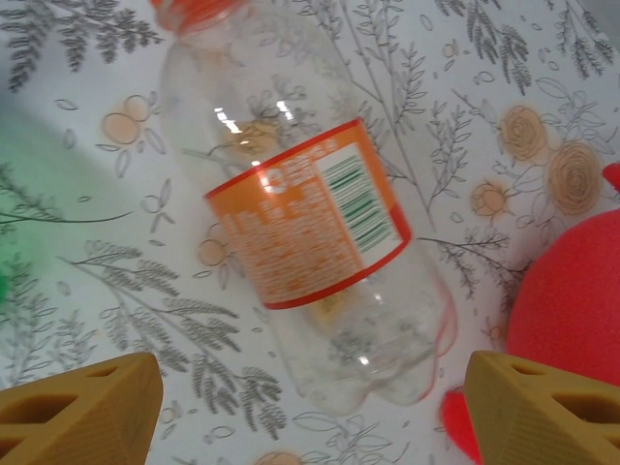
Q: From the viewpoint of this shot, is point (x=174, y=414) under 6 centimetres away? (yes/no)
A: No
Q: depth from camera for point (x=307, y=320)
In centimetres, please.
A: 11.5 centimetres
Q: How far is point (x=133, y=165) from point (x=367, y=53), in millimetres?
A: 109 millimetres
